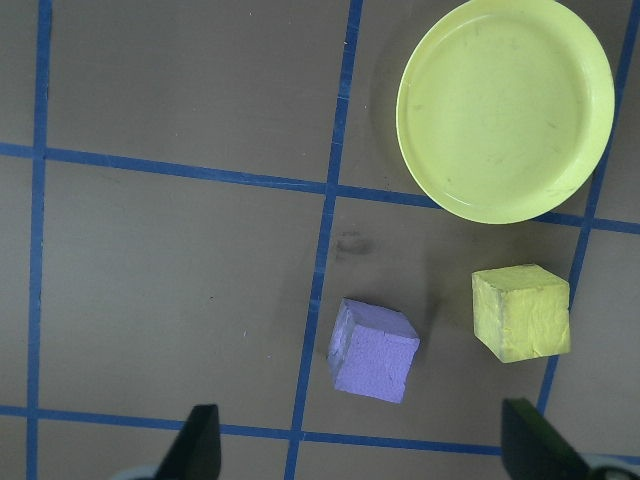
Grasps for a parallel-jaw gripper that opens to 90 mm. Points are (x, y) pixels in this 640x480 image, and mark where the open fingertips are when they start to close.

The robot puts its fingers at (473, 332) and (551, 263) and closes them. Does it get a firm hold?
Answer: Yes

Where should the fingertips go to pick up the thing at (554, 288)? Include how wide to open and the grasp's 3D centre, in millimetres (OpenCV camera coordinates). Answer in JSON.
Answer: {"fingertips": [[478, 348], [536, 262]], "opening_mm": 90, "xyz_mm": [159, 58, 401]}

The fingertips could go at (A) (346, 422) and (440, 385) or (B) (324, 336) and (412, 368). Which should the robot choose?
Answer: B

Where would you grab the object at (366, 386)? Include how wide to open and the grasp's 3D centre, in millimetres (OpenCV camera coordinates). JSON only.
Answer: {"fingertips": [[324, 370], [419, 326]], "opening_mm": 90, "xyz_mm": [41, 94, 397]}

